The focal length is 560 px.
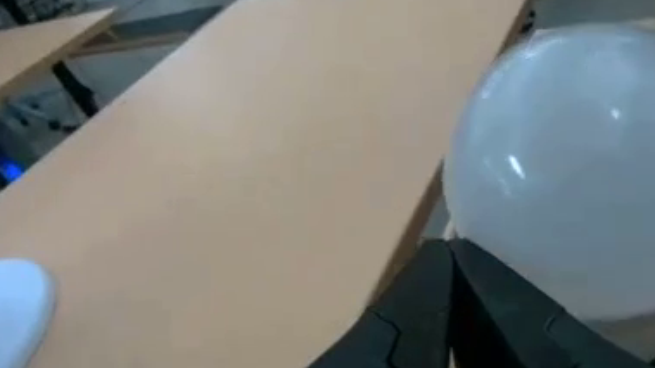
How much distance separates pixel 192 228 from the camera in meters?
0.648

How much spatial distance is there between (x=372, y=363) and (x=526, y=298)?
28 millimetres

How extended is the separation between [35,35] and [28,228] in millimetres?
952

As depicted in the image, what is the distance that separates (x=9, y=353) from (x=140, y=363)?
0.499ft

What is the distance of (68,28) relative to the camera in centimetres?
148.3

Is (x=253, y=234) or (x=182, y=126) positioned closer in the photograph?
(x=253, y=234)

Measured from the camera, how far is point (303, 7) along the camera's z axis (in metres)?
1.088

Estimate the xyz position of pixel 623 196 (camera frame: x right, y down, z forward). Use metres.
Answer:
(0.055, 0.002, 0.098)

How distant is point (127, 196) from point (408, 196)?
40.7 cm

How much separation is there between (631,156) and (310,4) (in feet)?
3.468

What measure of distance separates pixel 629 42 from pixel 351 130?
1.878ft

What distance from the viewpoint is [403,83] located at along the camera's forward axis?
71.4 cm

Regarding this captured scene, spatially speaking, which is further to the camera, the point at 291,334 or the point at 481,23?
the point at 481,23

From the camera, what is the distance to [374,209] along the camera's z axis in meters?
0.548

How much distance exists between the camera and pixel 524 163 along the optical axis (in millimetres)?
104

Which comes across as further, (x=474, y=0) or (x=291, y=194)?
(x=474, y=0)

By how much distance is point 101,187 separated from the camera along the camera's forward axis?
0.820 meters

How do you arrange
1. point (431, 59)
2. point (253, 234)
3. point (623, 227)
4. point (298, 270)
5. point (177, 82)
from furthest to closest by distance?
point (177, 82) > point (431, 59) > point (253, 234) > point (298, 270) > point (623, 227)

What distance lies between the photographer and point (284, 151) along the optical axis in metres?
0.703

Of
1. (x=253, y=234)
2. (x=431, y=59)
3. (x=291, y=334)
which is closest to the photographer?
(x=291, y=334)

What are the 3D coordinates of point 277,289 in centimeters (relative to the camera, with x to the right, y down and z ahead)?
(-4.3, 9.5, 51.7)

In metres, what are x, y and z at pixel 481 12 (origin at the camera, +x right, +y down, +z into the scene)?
(0.225, -0.250, 0.787)

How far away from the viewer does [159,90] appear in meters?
1.027
